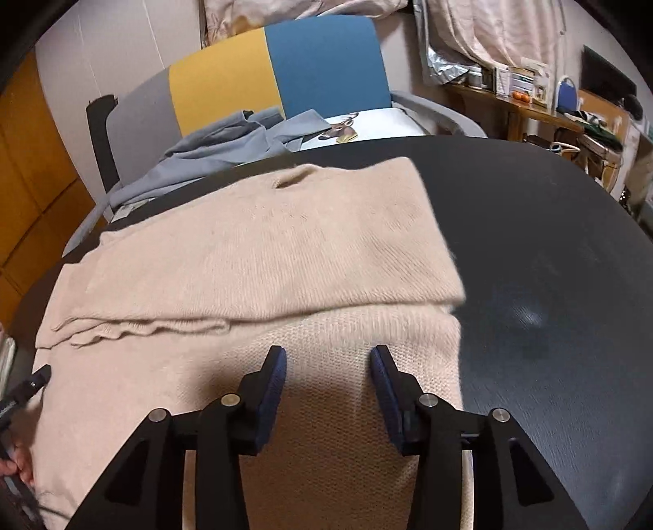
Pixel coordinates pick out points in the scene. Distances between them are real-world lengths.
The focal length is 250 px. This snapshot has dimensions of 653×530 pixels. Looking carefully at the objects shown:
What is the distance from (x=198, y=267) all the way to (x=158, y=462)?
0.448 feet

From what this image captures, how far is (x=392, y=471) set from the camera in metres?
0.075

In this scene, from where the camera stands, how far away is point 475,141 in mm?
297

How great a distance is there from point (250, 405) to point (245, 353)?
46mm

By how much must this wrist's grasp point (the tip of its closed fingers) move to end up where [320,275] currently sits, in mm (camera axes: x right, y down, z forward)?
(-4, -42, 7)

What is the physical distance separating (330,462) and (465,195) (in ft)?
0.780

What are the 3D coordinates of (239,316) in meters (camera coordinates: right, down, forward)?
(-0.047, 0.017, 0.130)

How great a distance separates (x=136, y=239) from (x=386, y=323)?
0.803ft

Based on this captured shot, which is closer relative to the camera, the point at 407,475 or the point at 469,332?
the point at 407,475

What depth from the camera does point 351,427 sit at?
89 mm

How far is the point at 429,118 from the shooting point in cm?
51.5

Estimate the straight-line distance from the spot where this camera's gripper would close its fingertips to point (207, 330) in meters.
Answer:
0.073

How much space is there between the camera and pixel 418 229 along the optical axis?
0.150m

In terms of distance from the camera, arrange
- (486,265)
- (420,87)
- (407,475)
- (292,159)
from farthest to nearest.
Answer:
1. (420,87)
2. (292,159)
3. (486,265)
4. (407,475)

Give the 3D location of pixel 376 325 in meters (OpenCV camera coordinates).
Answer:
(0.022, 0.018, 0.111)

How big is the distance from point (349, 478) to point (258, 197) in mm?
205

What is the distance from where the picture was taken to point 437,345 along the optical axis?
10.4 cm

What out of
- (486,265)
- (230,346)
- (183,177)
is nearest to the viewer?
(230,346)

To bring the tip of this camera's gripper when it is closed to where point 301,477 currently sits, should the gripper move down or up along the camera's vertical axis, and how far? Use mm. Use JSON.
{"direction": "down", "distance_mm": 42}

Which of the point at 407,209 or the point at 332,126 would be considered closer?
the point at 407,209

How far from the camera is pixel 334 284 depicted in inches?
5.12

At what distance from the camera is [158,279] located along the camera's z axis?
0.157 metres

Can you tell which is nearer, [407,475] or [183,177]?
[407,475]

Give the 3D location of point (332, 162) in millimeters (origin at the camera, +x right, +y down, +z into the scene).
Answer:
(7, -152, 285)

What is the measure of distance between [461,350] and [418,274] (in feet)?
0.158

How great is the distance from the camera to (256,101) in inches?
25.25

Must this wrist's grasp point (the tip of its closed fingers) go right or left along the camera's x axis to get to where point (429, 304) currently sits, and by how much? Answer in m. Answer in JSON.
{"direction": "right", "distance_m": 0.051}
